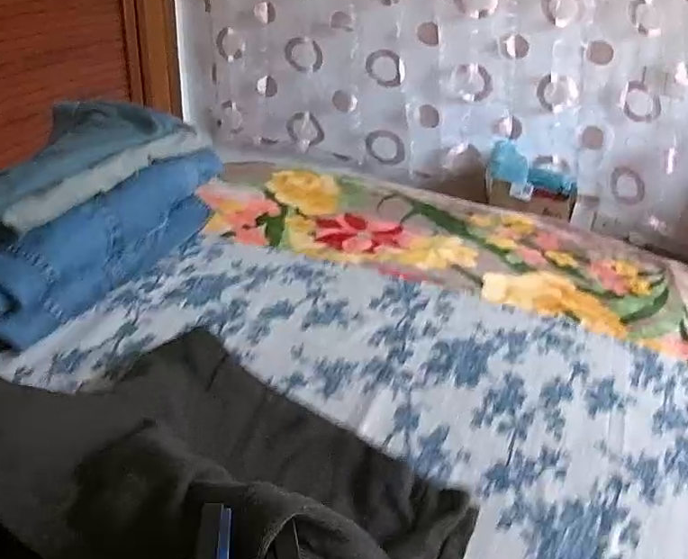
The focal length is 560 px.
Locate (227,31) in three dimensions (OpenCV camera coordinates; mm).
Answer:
(-422, -1023, 2116)

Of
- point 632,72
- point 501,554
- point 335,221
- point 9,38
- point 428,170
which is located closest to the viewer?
point 501,554

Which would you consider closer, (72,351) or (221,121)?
(72,351)

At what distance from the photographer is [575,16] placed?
1.69 m

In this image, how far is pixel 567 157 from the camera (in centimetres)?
192.5

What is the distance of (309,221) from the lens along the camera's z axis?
1.25 m

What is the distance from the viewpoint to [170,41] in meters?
2.11

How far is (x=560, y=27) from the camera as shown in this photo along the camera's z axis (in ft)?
5.68

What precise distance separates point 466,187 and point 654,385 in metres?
1.76

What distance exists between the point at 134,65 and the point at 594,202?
1.58 m

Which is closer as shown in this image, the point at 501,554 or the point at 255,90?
the point at 501,554

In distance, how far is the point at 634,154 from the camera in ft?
5.96

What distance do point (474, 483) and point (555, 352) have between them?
0.556 feet

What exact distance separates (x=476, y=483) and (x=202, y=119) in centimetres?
228.7

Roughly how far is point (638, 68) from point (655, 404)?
1.75 meters

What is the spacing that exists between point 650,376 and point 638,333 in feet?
2.28

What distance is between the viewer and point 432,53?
1917 mm

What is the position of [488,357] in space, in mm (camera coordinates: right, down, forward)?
(110, 55, 416)

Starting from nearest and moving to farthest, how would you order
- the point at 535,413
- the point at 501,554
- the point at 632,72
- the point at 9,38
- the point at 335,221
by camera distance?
the point at 501,554 → the point at 535,413 → the point at 9,38 → the point at 335,221 → the point at 632,72

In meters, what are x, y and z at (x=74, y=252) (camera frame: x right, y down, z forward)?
(-0.210, -0.028, 0.412)

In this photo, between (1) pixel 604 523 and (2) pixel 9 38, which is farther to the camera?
(2) pixel 9 38

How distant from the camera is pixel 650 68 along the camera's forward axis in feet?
5.47

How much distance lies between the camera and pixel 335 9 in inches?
76.52
